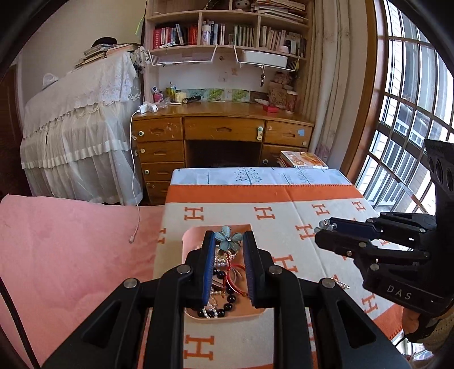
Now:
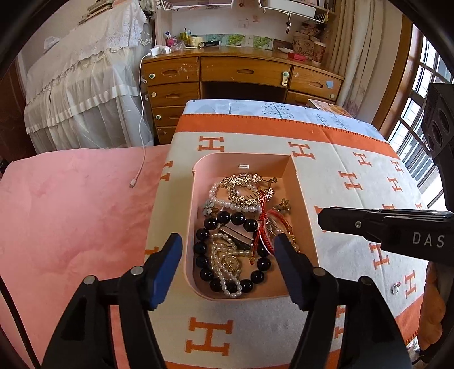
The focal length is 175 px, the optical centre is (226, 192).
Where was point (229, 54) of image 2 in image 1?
[209, 114]
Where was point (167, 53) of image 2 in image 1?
[155, 111]
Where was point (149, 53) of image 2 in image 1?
[139, 110]
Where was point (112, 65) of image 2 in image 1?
[105, 120]
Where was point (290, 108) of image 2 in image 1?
[259, 171]
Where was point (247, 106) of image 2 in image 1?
[222, 174]
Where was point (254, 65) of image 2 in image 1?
[231, 123]
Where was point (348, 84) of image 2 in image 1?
[318, 129]
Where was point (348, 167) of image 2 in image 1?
[305, 220]
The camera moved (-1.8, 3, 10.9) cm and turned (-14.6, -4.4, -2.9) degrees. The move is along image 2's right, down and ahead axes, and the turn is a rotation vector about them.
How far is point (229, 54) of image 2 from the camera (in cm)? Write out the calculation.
Match in image 1: (209, 114)
Lens distortion: too large to triangulate
Depth by eye ≈ 69.9 cm
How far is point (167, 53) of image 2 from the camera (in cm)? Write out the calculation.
Match in image 1: (155, 111)
Lens distortion: too large to triangulate
Depth by eye ≈ 72.4 cm
